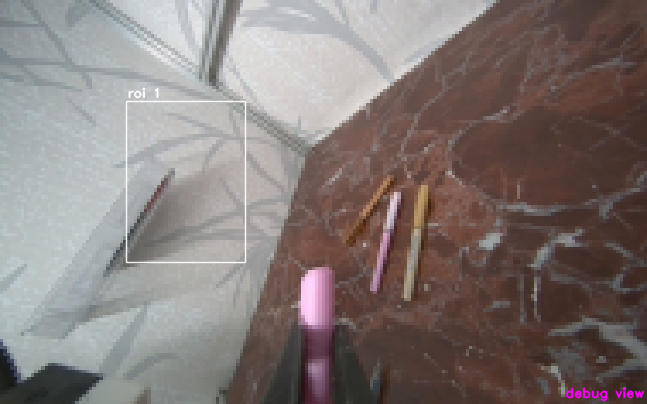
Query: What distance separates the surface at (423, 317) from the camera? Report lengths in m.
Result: 0.245 metres.
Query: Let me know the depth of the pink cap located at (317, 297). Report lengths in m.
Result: 0.088 metres.
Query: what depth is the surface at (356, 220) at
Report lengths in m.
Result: 0.395 metres.
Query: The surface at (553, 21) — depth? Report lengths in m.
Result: 0.264 metres.
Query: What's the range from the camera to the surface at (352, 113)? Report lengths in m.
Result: 0.654 metres.
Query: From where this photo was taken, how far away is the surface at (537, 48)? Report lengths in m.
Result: 0.266 metres.
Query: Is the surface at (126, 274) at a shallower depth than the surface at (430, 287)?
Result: No.
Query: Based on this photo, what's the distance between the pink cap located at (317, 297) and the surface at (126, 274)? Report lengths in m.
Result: 0.645 metres.
